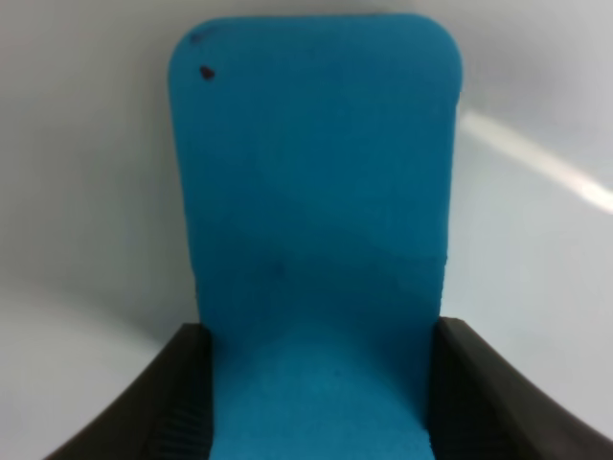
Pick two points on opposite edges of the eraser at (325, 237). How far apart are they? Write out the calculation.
Physical span ≈ 5.0 cm
Opposite edges: (188, 237), (446, 237)
Span in pixels = 446 - 188 = 258 px
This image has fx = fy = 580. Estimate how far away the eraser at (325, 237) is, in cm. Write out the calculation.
Distance from the camera = focal length · physical span / span in pixels = 580 · 5.0 / 258 = 11.2 cm
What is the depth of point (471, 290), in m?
0.131
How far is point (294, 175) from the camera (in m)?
0.107
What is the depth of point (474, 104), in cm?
11.9
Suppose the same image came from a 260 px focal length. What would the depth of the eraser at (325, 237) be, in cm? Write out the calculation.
Distance from the camera = focal length · physical span / span in pixels = 260 · 5.0 / 258 = 5.0 cm
